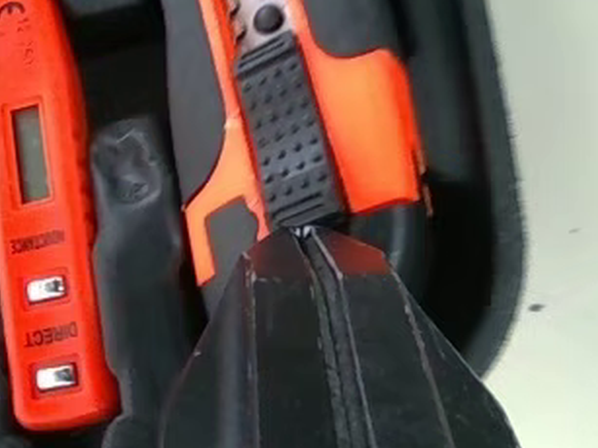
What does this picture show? It shows my black gripper in front of a black tray or case holding orange and black tools.
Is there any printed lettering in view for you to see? Yes, there is printed lettering in view.
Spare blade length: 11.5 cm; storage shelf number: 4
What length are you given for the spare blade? 11.5 cm
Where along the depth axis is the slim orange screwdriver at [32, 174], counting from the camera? Approximately 128 millimeters
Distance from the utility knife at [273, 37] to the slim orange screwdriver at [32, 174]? Approximately 48 millimeters
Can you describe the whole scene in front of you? A black molded case with rounded edges holds an orange and black utility knife and a red-orange electrical tester with a small display. My dark gripper reaches in from the bottom of the view, close to the knife. A pale surface is visible to the right of the case.
